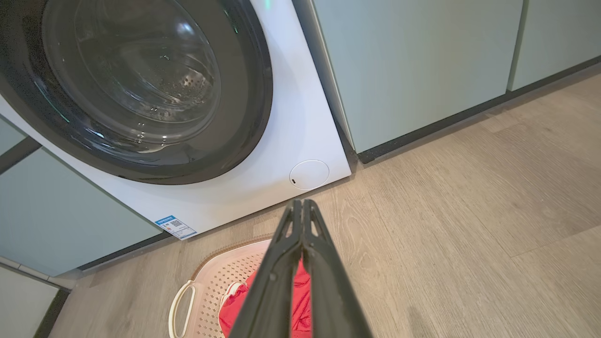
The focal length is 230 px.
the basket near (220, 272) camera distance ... 522 millimeters
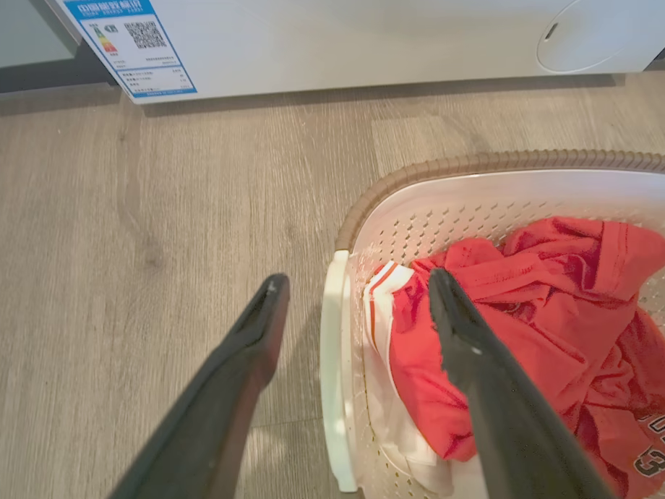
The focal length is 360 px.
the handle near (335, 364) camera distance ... 171 millimeters
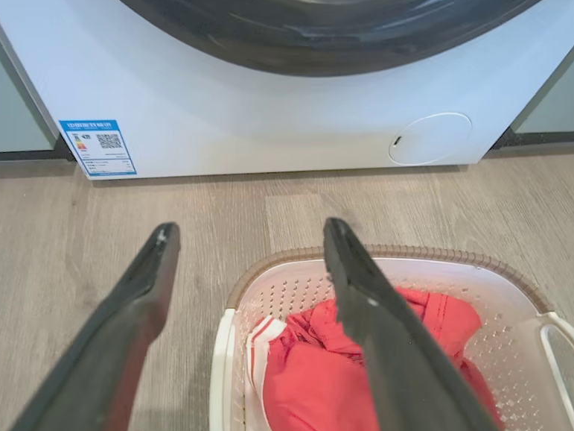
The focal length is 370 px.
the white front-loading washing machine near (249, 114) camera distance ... 427 millimeters
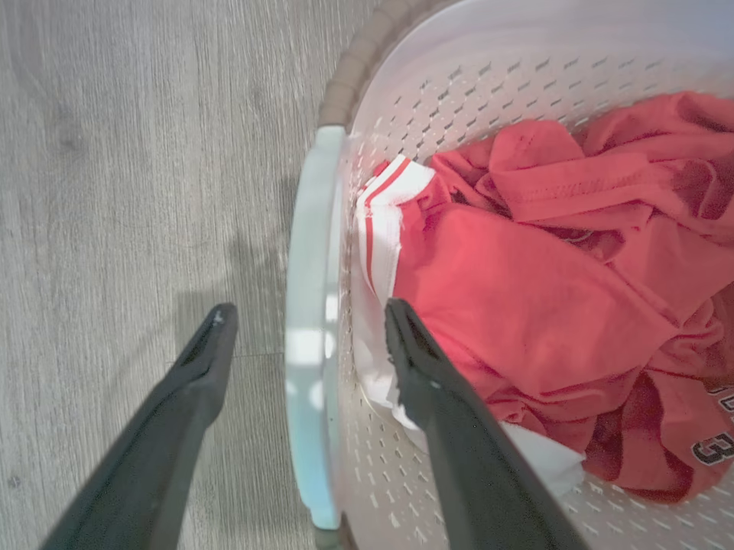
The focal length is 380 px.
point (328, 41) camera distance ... 251 millimeters
